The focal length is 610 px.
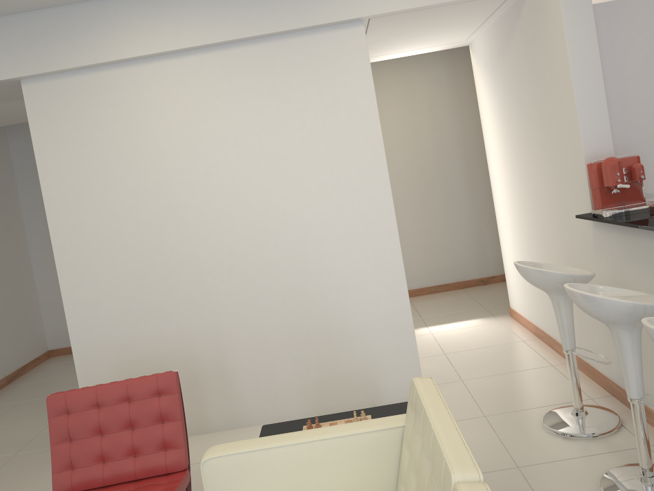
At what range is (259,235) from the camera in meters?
4.42

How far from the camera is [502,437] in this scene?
12.3 ft

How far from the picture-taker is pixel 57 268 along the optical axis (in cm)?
445

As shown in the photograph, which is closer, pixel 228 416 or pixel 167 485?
pixel 167 485

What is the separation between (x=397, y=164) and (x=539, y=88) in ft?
11.6

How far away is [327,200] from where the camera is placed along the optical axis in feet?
14.4

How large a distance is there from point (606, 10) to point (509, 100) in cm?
125

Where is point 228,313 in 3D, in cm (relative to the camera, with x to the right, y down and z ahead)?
(-72, 49, 448)

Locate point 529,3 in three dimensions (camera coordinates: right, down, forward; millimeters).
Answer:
(1421, -1697, 4189)

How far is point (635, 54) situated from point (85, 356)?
4331 mm

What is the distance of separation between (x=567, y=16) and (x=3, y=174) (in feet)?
22.1

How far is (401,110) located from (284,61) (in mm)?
3660

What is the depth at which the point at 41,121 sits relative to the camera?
433cm

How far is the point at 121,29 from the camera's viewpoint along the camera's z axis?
13.7 ft

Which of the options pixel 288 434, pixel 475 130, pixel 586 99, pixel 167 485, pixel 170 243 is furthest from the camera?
pixel 475 130

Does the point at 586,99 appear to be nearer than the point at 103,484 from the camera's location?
No

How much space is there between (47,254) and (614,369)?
6.76m

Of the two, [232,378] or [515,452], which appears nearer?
[515,452]

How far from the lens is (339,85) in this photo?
14.1 feet

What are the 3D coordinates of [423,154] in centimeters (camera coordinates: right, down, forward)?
(124, -116, 775)

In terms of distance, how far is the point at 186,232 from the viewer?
4.42m

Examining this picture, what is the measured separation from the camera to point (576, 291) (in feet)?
9.13

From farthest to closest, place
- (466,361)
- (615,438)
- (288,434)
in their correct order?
(466,361) → (615,438) → (288,434)
